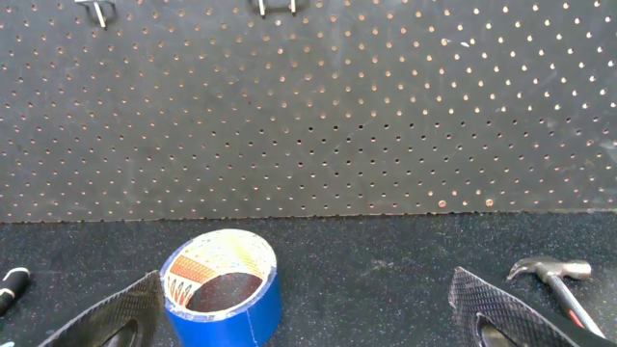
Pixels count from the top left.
Query: Going by the photo, to move the hammer located at (551, 269) to where the tape roll located at (222, 314) is, would you go right or left?
Result: left
Query: would the gripper's fingertips end up beyond the tape roll located at (222, 314) after going 9 cm forward? Return a boolean.
Result: true
